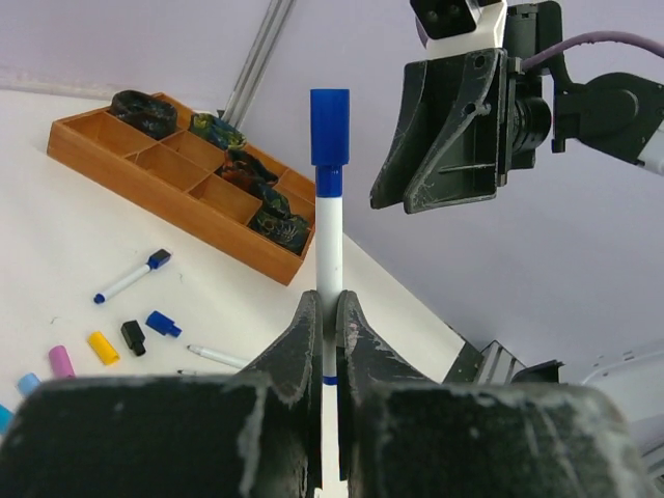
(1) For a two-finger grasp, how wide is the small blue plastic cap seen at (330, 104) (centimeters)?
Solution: 1.2
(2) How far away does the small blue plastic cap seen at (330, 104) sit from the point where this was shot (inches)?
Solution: 4.9
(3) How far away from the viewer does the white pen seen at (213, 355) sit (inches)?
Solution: 15.7
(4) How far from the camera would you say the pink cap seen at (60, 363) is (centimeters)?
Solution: 31.6
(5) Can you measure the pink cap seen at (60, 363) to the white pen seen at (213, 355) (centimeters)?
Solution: 12.8
